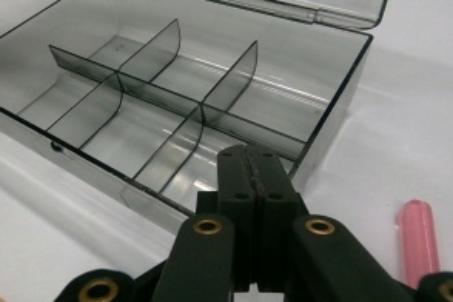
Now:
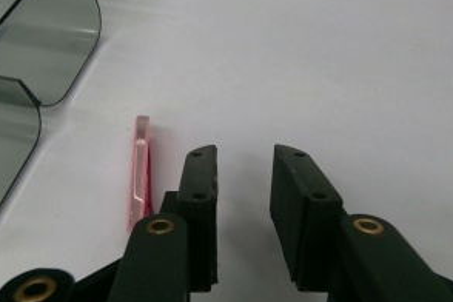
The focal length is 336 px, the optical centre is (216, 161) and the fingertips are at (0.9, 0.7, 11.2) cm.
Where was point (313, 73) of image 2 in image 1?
out of view
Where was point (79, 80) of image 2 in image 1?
[329, 148]
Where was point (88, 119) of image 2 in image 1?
[343, 186]
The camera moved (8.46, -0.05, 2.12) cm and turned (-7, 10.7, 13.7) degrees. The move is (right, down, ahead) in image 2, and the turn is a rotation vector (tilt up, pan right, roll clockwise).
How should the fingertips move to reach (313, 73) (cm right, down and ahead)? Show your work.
Same point in image 1: out of view, so can't triangulate
Depth ≈ 15.0 cm
Right of the camera = (x - centre x) · depth / focal length = (313 - 216) · 15.0 / 336 = 4.3 cm
Down from the camera = (y - centre y) · depth / focal length = (73 - 161) · 15.0 / 336 = -3.9 cm
Offset = (right, down, depth) - fingertips = (4.3, -3.9, 15.0) - (0.9, 0.7, 11.2) = (3.4, -4.6, 3.8) cm
Is that point where the fingertips would close? no
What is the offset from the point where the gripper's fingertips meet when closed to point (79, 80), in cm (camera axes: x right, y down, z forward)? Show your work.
Same point in image 1: (329, 148)
Lens distortion: small
Without the rotation = (329, 148) rotated by (7, -10.7, -13.7) degrees = (253, 90)
Shift in x = 253 - 79 = 174 px
Pixels from centre = 253 - 216 = 37 px
Depth = (focal length · move right - pixels from centre · move ahead) / shift = (336 · 8.46 - 37 · 2.12) / 174 = (2842.56 - 78.44) / 174 = 2764.12 / 174 = 15.9 cm
Right of the camera = (x - centre x) · depth / focal length = (79 - 216) · 15.9 / 336 = -6.5 cm
Down from the camera = (y - centre y) · depth / focal length = (80 - 161) · 15.9 / 336 = -3.8 cm
Offset = (right, down, depth) - fingertips = (-6.5, -3.8, 15.9) - (0.9, 0.7, 11.2) = (-7.4, -4.5, 4.7) cm
Is that point where the fingertips would close? no
